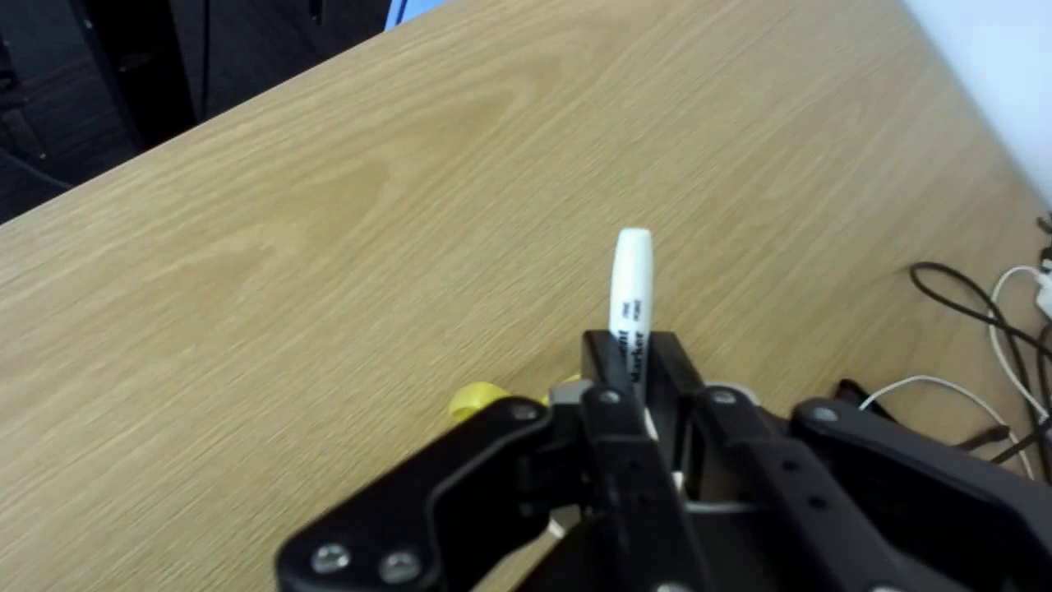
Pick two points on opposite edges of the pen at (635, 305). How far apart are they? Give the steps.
Actual size ≈ 1.1 cm
Edges: (610, 304), (652, 306)
Size in the image = √((652 - 610)² + (306 - 304)²) = 42 px
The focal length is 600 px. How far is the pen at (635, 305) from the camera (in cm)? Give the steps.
Depth = focal length · actual size / size in the image = 600 · 1.1 / 42 = 15.7 cm
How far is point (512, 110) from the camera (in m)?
0.49
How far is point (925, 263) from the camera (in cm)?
65.0
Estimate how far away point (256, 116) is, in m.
0.41
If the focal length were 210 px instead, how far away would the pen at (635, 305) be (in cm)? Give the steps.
Depth = focal length · actual size / size in the image = 210 · 1.1 / 42 = 5.5 cm
